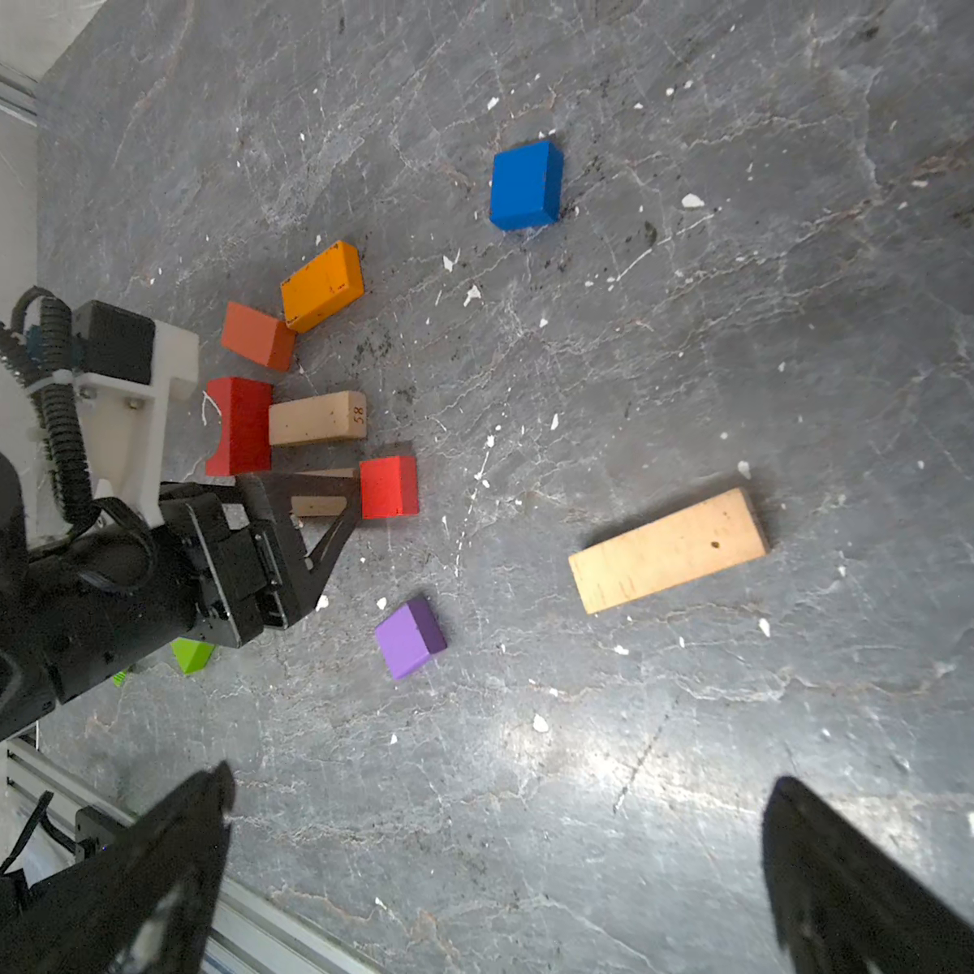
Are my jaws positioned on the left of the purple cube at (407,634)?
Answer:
No
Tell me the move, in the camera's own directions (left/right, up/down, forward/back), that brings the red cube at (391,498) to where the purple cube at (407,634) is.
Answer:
Right: 0.4 in, down: 2.6 in, back: 0.3 in
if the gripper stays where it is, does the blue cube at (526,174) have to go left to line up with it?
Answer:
Yes
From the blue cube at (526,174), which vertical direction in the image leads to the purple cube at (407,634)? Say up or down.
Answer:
Down
